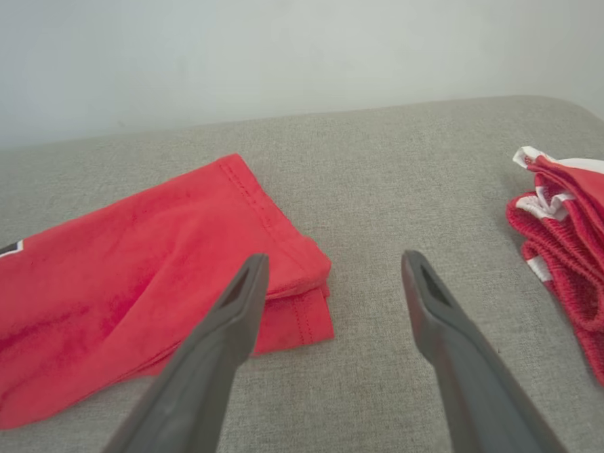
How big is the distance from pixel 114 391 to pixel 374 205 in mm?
200

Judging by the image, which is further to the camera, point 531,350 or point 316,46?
point 316,46

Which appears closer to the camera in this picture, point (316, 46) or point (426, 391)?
point (426, 391)

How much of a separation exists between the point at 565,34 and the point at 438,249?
44.5 centimetres

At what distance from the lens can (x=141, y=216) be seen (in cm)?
22.6

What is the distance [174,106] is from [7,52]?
0.203 meters

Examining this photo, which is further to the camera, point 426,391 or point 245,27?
point 245,27

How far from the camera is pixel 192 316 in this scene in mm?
173

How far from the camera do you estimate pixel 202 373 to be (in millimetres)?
68

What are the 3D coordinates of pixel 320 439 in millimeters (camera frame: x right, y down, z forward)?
(9, 106, 156)

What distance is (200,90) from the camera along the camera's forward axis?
504mm

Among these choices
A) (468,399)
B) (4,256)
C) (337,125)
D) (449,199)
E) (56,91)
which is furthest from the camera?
(56,91)

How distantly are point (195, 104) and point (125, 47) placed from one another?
10.2 centimetres

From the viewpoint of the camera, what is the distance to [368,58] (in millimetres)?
463

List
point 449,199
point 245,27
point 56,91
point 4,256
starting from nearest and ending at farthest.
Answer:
point 4,256 → point 449,199 → point 245,27 → point 56,91

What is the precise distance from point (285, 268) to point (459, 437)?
130 millimetres

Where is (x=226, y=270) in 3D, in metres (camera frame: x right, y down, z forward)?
(-0.041, 0.024, 0.191)

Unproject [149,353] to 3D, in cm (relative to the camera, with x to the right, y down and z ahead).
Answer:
(-7.5, 6.3, 17.0)

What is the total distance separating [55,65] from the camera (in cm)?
48.1

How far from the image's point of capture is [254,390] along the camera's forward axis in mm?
175

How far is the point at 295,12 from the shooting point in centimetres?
42.9

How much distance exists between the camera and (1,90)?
0.505 metres

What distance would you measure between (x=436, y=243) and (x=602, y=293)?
9.8cm
